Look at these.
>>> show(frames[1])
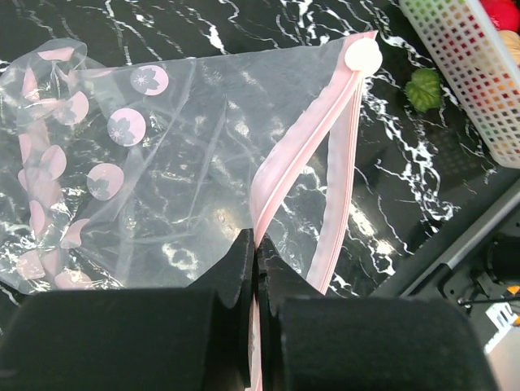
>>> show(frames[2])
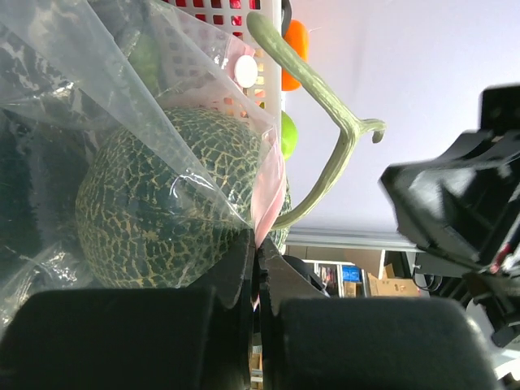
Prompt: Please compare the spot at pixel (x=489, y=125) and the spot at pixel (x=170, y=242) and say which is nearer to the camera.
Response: The spot at pixel (x=170, y=242).

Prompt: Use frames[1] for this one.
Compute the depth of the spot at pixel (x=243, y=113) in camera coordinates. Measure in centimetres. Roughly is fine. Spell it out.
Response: Thirty-five centimetres.

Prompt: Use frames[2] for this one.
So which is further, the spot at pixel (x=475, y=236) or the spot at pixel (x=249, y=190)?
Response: The spot at pixel (x=475, y=236).

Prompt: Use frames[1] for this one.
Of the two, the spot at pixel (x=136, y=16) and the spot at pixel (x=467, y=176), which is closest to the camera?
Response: The spot at pixel (x=136, y=16).

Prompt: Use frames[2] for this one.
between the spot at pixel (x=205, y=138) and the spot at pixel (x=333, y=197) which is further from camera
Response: The spot at pixel (x=333, y=197).

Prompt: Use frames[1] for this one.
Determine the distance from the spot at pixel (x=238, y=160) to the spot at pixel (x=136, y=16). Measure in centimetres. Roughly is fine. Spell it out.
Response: Twenty centimetres.

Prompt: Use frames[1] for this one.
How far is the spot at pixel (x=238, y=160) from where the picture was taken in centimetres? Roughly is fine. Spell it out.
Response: Thirty-five centimetres.

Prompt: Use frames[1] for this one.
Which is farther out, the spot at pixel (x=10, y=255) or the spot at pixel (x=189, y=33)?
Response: The spot at pixel (x=189, y=33).

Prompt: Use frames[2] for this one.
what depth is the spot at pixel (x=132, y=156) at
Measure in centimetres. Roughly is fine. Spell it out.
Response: Thirteen centimetres.

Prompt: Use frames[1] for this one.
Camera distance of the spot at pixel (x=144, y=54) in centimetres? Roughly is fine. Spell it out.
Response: Thirty-five centimetres.

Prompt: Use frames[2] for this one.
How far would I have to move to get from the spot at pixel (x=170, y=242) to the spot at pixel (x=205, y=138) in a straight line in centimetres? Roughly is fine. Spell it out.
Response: Five centimetres.

